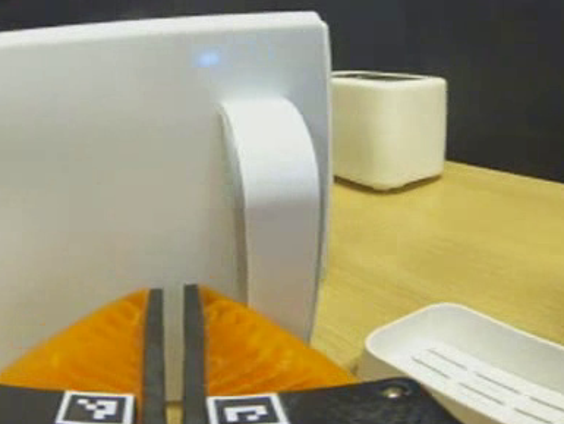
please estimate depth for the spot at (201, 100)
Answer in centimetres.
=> Around 12.8 centimetres.
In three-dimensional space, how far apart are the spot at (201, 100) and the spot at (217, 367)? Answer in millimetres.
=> Around 82 millimetres.
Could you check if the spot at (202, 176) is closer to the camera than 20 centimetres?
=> Yes.
